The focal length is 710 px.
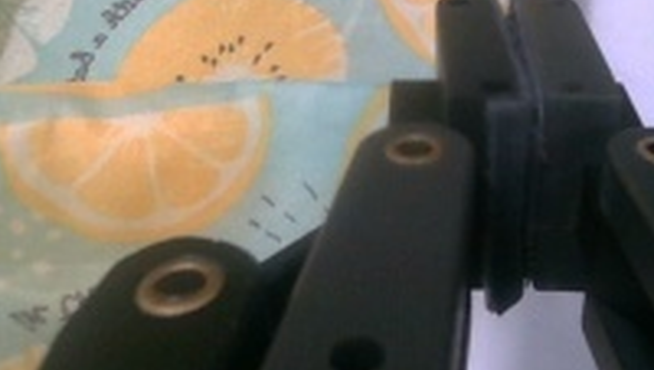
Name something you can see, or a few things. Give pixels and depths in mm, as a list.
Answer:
- cloth [168, 47]: 139 mm

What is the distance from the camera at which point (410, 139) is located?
0.08 m

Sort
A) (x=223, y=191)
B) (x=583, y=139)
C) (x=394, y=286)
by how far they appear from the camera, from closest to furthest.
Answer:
(x=394, y=286)
(x=583, y=139)
(x=223, y=191)

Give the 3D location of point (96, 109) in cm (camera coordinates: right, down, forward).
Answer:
(-4.0, -1.4, 13.4)

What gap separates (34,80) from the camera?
141mm

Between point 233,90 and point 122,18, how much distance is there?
29 mm

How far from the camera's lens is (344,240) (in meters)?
0.07

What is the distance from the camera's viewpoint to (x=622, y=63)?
5.87 inches

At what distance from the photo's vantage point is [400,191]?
2.86 inches

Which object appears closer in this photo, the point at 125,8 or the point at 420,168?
the point at 420,168

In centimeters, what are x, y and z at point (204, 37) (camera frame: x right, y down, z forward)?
(-2.3, -2.8, 13.9)

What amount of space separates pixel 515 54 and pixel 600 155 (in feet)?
0.06

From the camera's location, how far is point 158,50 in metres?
0.14

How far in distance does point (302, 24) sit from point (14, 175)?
56 millimetres

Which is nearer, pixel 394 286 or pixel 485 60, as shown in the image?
pixel 394 286

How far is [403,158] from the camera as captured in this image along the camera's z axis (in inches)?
3.19

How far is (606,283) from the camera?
3.26 inches

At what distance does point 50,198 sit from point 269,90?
4.0 centimetres
